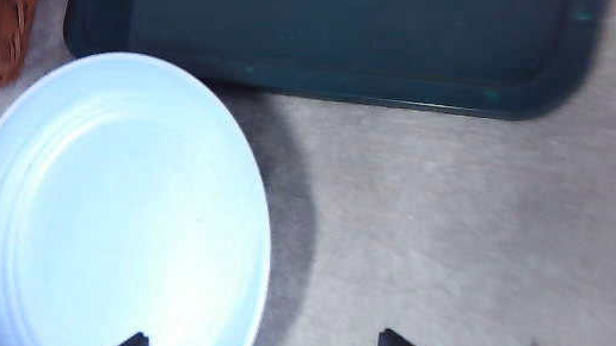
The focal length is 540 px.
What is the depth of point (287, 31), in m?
0.255
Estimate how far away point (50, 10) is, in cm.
32.6
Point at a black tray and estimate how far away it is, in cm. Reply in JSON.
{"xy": [476, 24], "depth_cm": 21.8}
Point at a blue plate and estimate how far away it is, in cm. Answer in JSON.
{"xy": [114, 215], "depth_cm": 29.1}
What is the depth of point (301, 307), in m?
0.239
